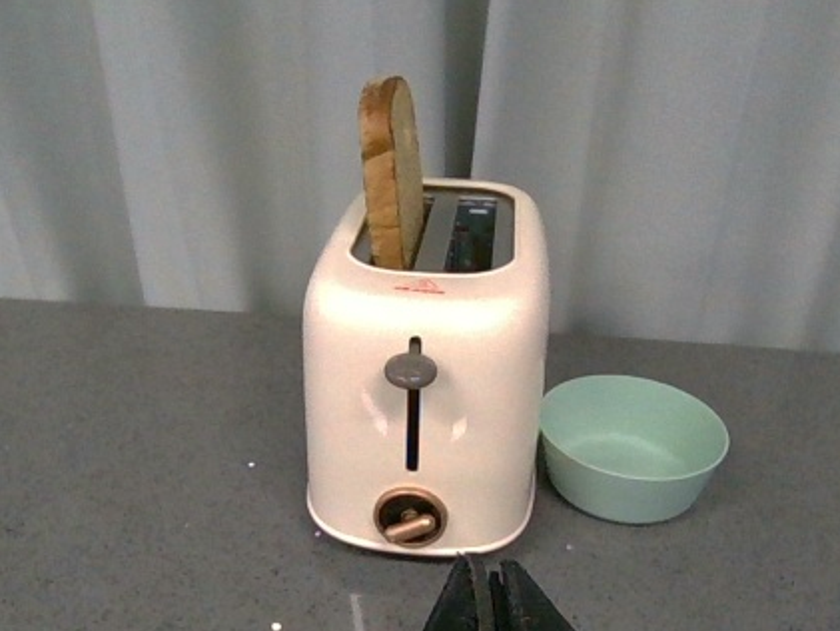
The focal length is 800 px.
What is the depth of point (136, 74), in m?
0.624
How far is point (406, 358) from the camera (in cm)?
36.3
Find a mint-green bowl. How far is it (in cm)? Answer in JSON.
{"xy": [635, 446], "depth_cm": 55.6}
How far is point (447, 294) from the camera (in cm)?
37.7
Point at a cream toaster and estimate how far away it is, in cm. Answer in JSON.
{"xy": [421, 356], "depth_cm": 36.2}
